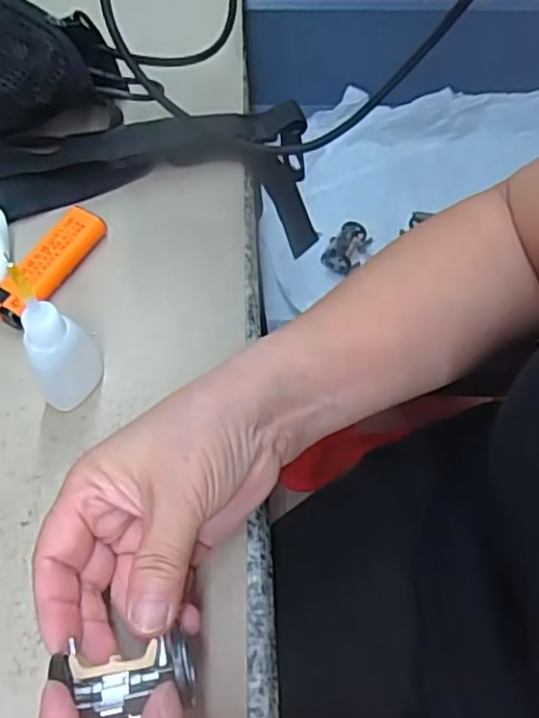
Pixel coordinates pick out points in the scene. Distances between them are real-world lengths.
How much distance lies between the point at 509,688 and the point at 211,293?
0.24 m

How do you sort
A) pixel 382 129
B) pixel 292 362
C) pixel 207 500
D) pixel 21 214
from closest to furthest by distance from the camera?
pixel 207 500
pixel 292 362
pixel 21 214
pixel 382 129

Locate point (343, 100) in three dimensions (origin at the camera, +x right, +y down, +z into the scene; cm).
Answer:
(8.2, -29.7, 79.4)

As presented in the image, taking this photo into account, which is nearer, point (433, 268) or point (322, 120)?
point (433, 268)

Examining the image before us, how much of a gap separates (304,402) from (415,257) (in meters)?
0.10

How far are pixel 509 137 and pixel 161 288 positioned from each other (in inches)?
22.48

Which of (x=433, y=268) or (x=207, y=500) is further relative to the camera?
(x=433, y=268)

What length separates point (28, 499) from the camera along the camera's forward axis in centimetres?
30.1

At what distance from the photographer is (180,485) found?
0.24 m

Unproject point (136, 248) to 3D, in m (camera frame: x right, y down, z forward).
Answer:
(-0.079, -0.063, 0.381)

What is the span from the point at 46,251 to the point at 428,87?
57.1 cm

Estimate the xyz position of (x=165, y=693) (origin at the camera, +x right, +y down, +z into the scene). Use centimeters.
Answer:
(-3.4, 10.9, 20.0)

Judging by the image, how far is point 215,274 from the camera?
0.38m

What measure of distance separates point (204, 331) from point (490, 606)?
0.20 metres

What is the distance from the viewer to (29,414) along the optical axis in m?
0.33

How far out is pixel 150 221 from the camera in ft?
1.29

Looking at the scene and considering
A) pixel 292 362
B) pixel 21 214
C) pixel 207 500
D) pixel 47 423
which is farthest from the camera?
pixel 21 214

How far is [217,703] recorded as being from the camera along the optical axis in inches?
10.49

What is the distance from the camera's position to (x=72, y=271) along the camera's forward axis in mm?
366

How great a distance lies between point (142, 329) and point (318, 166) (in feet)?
1.58

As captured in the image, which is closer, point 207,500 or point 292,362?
point 207,500

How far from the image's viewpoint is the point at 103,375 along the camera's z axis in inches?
13.20

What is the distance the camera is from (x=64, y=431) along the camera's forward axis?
12.56 inches
